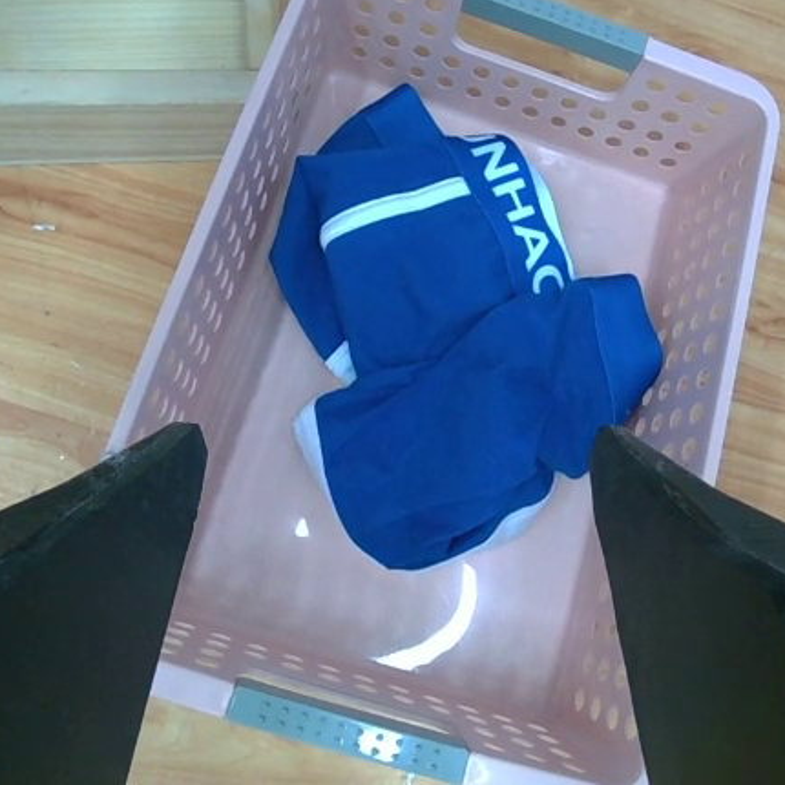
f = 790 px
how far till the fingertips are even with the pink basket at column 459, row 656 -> 3.4 cm
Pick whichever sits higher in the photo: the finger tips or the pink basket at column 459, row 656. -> the finger tips
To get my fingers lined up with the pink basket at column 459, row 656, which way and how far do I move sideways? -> 2.0 cm right
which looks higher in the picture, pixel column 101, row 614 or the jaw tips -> the jaw tips
